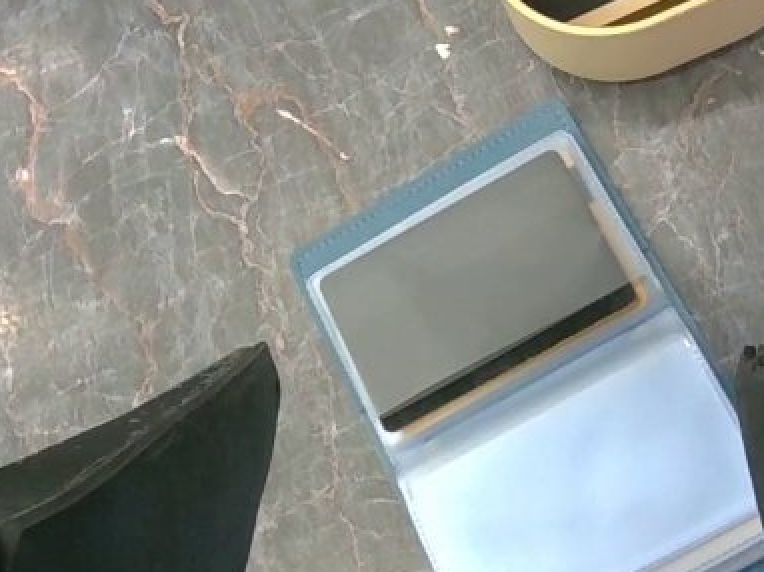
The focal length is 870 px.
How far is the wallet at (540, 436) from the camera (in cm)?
25.1
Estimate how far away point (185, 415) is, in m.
0.108
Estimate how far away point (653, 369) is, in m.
0.245
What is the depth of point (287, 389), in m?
0.281
